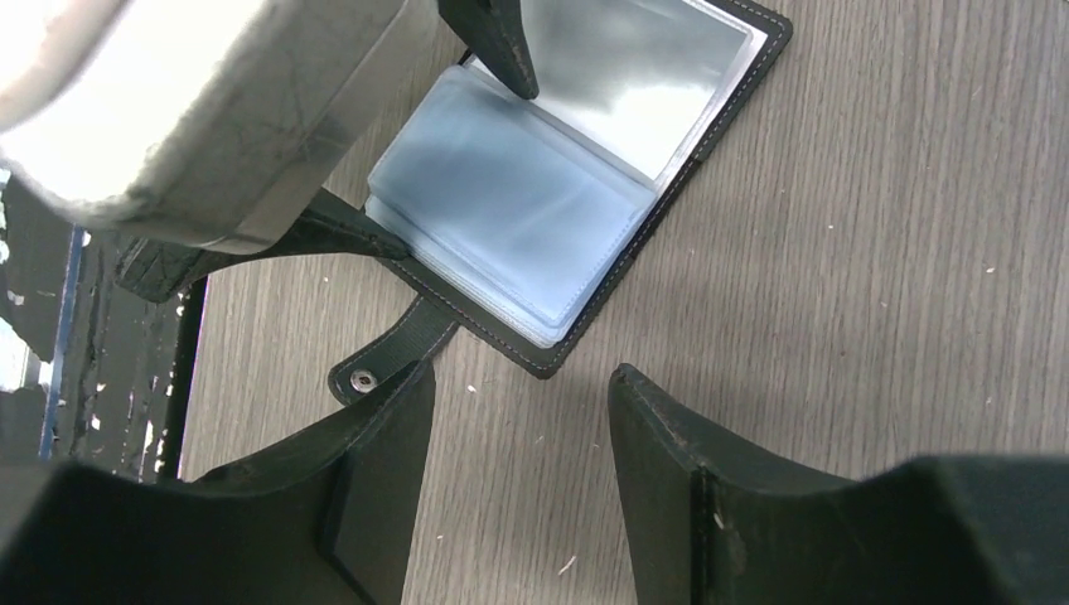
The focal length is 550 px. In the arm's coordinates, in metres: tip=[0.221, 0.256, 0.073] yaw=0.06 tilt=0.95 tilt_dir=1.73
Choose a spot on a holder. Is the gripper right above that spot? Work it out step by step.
Holder: pixel (591, 315)
Going straight down, the gripper lands at: (542, 367)
Offset right in the image ~ 0.019 m
Offset up in the image ~ 0.020 m
Image right, in the arm's axes = (cos(yaw), sin(yaw)) = (cos(0.06), sin(0.06)) = (0.998, 0.060)
Image up, in the arm's axes = (-sin(yaw), cos(yaw)) = (-0.060, 0.998)
Move = offset right * image right + offset up * image up = 0.019 * (0.998, 0.060) + 0.020 * (-0.060, 0.998) = (0.018, 0.021) m
Goal = tip + move = (0.221, 0.256) + (0.018, 0.021) = (0.239, 0.277) m
Distance to move = sqrt(0.018**2 + 0.021**2) = 0.028 m
Lined up (within 0.02 m)? 0.028 >= 0.02, so no
